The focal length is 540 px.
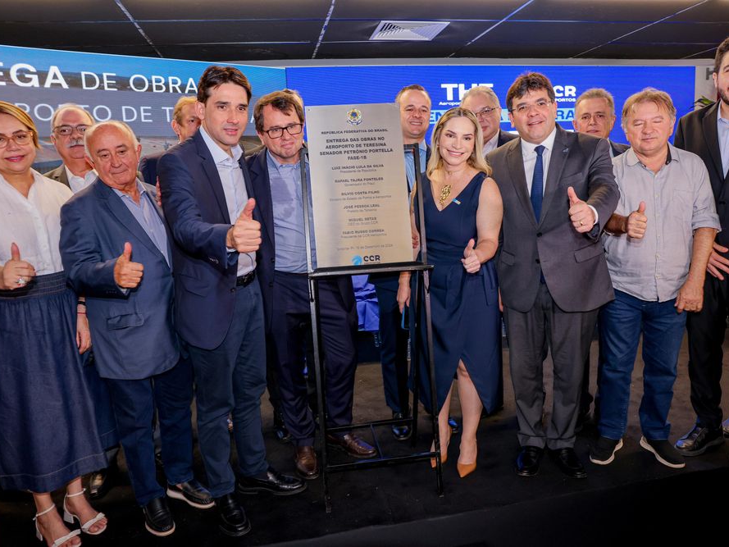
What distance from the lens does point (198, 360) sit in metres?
2.26

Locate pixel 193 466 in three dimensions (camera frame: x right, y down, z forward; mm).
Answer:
(-921, 1041, 2911)

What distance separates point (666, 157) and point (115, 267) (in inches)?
96.2

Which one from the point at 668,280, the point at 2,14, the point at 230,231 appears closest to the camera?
the point at 230,231

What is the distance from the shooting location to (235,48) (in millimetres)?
5888

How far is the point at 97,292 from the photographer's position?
2.01 m

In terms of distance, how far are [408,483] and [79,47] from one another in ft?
17.9

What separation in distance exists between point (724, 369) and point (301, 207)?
3484 mm

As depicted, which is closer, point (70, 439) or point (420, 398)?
point (70, 439)

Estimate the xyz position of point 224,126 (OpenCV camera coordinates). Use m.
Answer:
(-0.58, -0.61, 2.23)

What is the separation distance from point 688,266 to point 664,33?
182 inches

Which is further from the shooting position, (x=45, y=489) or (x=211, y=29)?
(x=211, y=29)

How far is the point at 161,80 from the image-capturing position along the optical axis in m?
5.14

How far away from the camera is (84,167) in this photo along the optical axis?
3.08 meters

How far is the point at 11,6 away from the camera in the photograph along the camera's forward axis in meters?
4.36

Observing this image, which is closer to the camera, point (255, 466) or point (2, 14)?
point (255, 466)

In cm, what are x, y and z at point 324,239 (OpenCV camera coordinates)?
(-17, -14, 224)

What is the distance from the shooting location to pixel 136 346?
214cm

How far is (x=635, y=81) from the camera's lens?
636cm

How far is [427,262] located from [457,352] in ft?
1.45

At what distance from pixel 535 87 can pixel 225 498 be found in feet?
7.42

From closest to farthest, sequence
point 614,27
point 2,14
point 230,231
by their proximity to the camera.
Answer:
point 230,231 → point 2,14 → point 614,27

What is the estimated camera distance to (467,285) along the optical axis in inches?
96.5
